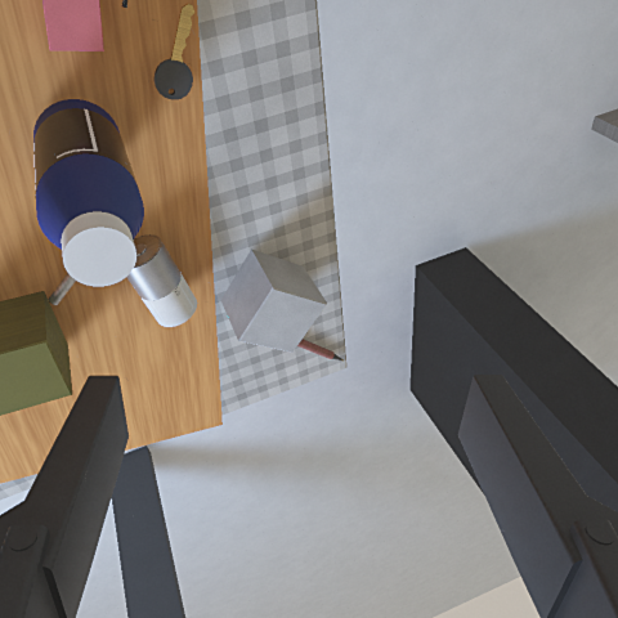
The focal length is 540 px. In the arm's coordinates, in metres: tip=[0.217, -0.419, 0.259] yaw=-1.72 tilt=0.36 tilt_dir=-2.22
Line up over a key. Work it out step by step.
Key: pixel (175, 66)
Going straight down, the gripper lands at: (145, 96)
Error right in the image ~ 0.019 m
Error up in the image ~ 0.016 m
Image right, in the arm's axes = (cos(yaw), sin(yaw)) = (cos(-1.72), sin(-1.72)) = (-0.149, -0.989)
Image up, in the arm's axes = (-sin(yaw), cos(yaw)) = (0.989, -0.149)
Move = error right * image right + error up * image up = 0.019 * (-0.149, -0.989) + 0.016 * (0.989, -0.149) = (0.013, -0.021) m
Goal = tip + move = (0.217, -0.419) + (0.013, -0.021) = (0.230, -0.440) m
Distance to move = sqrt(0.013**2 + (-0.021)**2) = 0.025 m
Lined up to begin with (within 0.02 m)? 0.025 >= 0.02, so no
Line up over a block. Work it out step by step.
Block: pixel (272, 301)
Going straight down, the gripper lands at: (145, 96)
Error right in the image ~ 0.062 m
Error up in the image ~ -0.133 m
Image right, in the arm's axes = (cos(yaw), sin(yaw)) = (cos(-1.72), sin(-1.72)) = (-0.149, -0.989)
Image up, in the arm's axes = (-sin(yaw), cos(yaw)) = (0.989, -0.149)
Move = error right * image right + error up * image up = 0.062 * (-0.149, -0.989) + (-0.133) * (0.989, -0.149) = (-0.141, -0.042) m
Goal = tip + move = (0.217, -0.419) + (-0.141, -0.042) = (0.076, -0.461) m
Distance to move = sqrt((-0.141)**2 + (-0.042)**2) = 0.147 m
Lined up to begin with (within 0.02 m)? 0.147 >= 0.02, so no
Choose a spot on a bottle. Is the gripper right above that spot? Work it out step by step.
Bottle: pixel (86, 191)
Going straight down, the gripper lands at: (145, 96)
Error right in the image ~ -0.042 m
Error up in the image ~ -0.003 m
Image right, in the arm's axes = (cos(yaw), sin(yaw)) = (cos(-1.72), sin(-1.72)) = (-0.149, -0.989)
Image up, in the arm's axes = (-sin(yaw), cos(yaw)) = (0.989, -0.149)
Move = error right * image right + error up * image up = -0.042 * (-0.149, -0.989) + (-0.003) * (0.989, -0.149) = (0.003, 0.042) m
Goal = tip + move = (0.217, -0.419) + (0.003, 0.042) = (0.220, -0.377) m
Distance to move = sqrt(0.003**2 + 0.042**2) = 0.042 m
Lined up (within 0.02 m)? 0.042 >= 0.02, so no
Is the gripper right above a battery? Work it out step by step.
Battery: pixel (161, 282)
Going straight down, the gripper lands at: (145, 96)
Error right in the image ~ -0.010 m (measured in the arm's xy plane; from this camera angle, the point appears right of the landing spot)
Error up in the image ~ -0.112 m
Image right, in the arm's axes = (cos(yaw), sin(yaw)) = (cos(-1.72), sin(-1.72)) = (-0.149, -0.989)
Image up, in the arm's axes = (-sin(yaw), cos(yaw)) = (0.989, -0.149)
Move = error right * image right + error up * image up = -0.010 * (-0.149, -0.989) + (-0.112) * (0.989, -0.149) = (-0.109, 0.027) m
Goal = tip + move = (0.217, -0.419) + (-0.109, 0.027) = (0.108, -0.392) m
Distance to move = sqrt((-0.109)**2 + 0.027**2) = 0.112 m
Lined up (within 0.02 m)? 0.112 >= 0.02, so no
